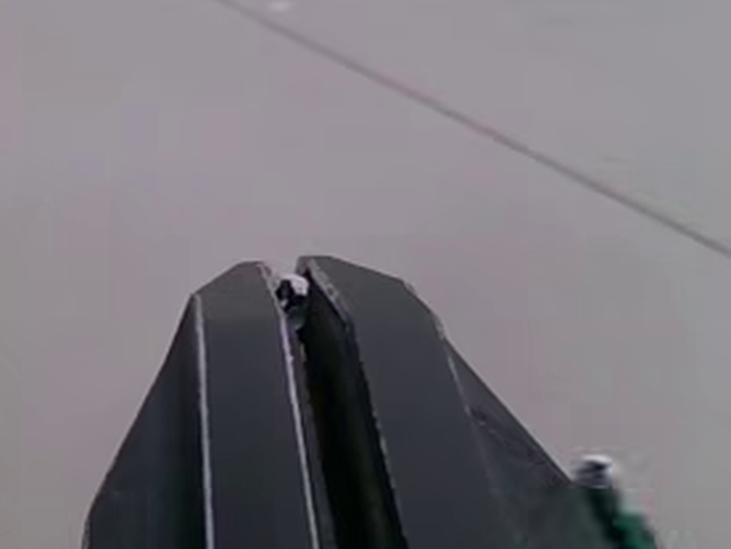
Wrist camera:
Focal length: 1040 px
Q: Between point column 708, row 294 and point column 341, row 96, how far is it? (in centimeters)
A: I get 10.3 cm.
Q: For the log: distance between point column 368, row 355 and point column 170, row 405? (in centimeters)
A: Estimated: 1.4 cm.
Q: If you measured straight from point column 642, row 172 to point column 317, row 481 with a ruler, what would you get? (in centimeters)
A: 21.1 cm
